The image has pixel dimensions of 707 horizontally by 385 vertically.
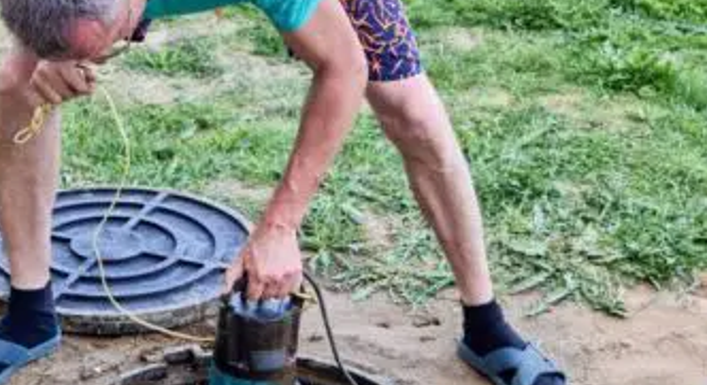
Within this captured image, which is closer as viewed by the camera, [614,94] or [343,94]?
[343,94]

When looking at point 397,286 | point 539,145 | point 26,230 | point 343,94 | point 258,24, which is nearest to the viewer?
point 343,94

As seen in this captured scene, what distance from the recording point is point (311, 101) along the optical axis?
8.77 feet

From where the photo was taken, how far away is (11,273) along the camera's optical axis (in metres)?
3.34

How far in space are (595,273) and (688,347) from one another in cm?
40

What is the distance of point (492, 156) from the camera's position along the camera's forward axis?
4613mm

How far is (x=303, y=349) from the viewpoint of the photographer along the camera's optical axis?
356cm

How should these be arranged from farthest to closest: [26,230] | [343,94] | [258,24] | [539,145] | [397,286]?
[258,24] > [539,145] > [397,286] > [26,230] > [343,94]

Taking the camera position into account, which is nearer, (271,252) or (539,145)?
(271,252)

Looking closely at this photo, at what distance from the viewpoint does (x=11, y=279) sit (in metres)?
3.36

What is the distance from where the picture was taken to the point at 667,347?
12.0 ft

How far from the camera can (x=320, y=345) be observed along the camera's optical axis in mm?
3605

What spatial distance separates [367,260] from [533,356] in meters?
0.75

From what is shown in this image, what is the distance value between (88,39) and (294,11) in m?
0.39

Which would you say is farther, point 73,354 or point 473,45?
point 473,45

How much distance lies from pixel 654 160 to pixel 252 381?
7.22 ft

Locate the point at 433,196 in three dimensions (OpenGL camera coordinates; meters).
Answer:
(0.18, -0.01, -3.29)

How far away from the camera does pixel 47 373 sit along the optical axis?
341 cm

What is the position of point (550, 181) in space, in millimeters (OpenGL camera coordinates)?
(608, 34, -4456)

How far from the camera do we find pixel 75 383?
3378 mm

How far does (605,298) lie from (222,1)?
1643 mm

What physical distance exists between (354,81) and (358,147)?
197 cm

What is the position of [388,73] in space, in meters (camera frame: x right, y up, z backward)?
(0.08, 0.26, -3.10)
